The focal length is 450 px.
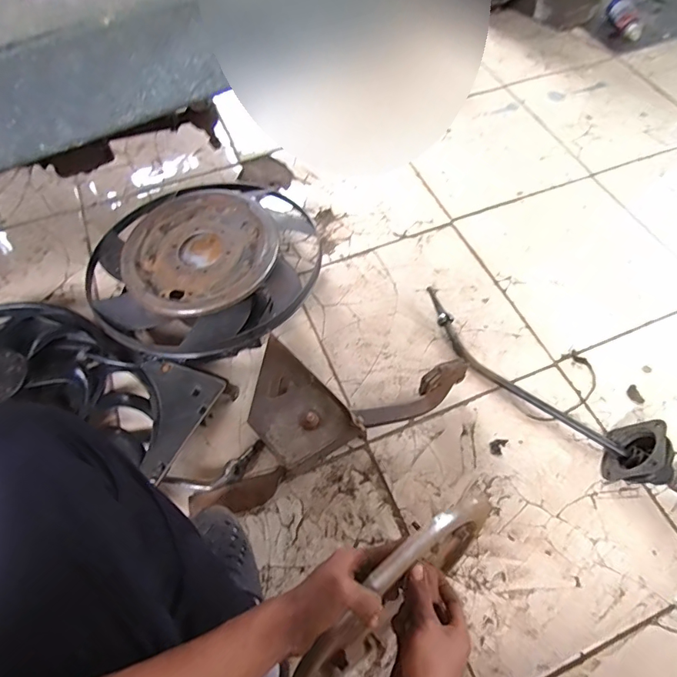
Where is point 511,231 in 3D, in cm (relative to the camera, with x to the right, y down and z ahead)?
(38.3, -23.6, 99.3)

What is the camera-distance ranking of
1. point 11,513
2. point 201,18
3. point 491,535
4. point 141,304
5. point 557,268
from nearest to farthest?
point 11,513 → point 201,18 → point 491,535 → point 141,304 → point 557,268

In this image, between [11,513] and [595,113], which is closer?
[11,513]

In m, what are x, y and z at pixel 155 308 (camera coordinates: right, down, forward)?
(-0.325, -0.054, 0.793)

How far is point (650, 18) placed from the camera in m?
1.285

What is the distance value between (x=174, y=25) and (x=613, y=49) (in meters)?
1.344

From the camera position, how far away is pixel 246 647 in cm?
38.3

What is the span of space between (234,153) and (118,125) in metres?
0.769

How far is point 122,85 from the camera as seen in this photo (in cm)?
42.3

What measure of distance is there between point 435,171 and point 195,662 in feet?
3.361

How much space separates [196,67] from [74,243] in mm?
690

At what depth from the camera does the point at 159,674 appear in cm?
35.8

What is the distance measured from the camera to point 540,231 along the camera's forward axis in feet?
3.253

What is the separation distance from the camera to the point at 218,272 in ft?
2.691

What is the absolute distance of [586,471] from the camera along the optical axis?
29.62 inches

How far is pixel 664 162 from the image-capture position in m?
1.061

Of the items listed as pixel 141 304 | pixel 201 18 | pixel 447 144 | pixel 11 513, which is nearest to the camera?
pixel 11 513

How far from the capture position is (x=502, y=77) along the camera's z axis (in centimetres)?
121.1

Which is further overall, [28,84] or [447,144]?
[447,144]

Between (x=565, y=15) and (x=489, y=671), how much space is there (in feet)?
5.251

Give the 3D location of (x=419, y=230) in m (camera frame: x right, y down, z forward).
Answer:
(0.182, -0.242, 1.002)

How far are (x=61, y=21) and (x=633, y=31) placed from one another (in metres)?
1.477
